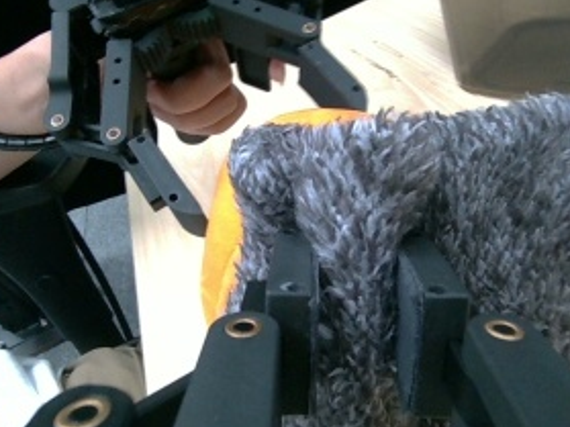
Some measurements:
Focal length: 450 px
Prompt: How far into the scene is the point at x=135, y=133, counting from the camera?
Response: about 180 millimetres

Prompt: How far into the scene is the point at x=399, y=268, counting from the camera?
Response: about 81 millimetres

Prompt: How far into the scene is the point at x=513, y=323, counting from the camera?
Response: about 66 millimetres

